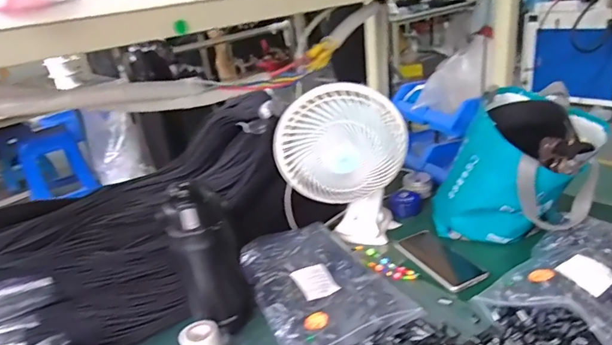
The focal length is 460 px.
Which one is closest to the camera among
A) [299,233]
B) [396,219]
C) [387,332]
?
[387,332]

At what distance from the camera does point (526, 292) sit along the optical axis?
0.636 m

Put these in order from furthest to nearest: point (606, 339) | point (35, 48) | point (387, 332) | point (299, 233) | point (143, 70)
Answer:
point (143, 70) > point (299, 233) > point (387, 332) > point (606, 339) > point (35, 48)

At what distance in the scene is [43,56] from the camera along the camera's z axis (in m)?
0.454

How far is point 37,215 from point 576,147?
861 mm

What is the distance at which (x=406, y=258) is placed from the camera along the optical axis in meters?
0.799

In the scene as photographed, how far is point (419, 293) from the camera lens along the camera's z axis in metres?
0.716

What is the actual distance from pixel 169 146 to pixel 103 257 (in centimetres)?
168.2

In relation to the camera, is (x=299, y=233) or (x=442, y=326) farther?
(x=299, y=233)

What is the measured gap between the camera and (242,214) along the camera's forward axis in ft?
2.802

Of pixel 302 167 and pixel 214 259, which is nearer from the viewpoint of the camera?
pixel 214 259

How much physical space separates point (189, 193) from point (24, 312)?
32.0 cm

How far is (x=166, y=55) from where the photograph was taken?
7.521ft

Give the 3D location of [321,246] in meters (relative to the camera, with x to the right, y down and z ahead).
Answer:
(0.028, 0.132, 0.813)

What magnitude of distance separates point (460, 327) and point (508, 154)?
0.898 ft

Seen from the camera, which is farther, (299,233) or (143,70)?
(143,70)

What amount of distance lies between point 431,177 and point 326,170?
390mm

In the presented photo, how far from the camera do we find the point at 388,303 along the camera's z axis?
2.290ft

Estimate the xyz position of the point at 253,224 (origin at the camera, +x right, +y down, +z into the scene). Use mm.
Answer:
(-99, 98, 861)

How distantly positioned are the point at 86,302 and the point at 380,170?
516 millimetres

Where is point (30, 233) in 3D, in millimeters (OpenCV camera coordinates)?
(-434, 97, 732)

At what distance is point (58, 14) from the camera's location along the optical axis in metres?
0.420

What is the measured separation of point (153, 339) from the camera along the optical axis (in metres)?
0.701
